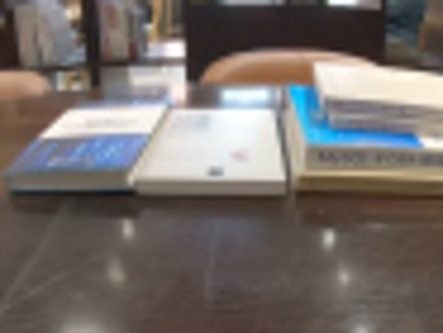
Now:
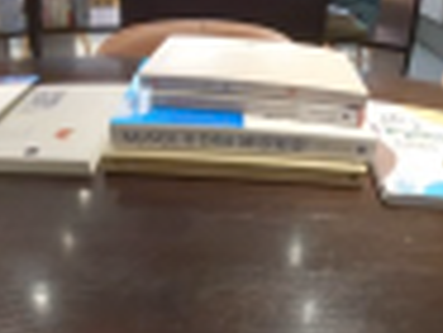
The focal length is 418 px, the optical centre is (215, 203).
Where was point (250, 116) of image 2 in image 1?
[423, 137]
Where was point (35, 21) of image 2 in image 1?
[94, 53]
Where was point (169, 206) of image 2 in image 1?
[377, 221]
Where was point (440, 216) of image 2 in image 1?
out of view
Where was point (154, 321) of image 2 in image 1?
[421, 320]
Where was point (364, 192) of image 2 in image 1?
out of view
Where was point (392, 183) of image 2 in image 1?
out of view
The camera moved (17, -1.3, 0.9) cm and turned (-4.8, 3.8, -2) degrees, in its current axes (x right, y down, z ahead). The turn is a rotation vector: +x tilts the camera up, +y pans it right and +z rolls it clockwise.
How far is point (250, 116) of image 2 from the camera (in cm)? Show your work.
Same point in image 1: (423, 137)
Lens distortion: too large to triangulate
Depth by eye ~ 42.0 cm
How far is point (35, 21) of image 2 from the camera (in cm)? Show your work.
Same point in image 1: (94, 53)
Lens distortion: too large to triangulate
Depth by eye ~ 148.7 cm
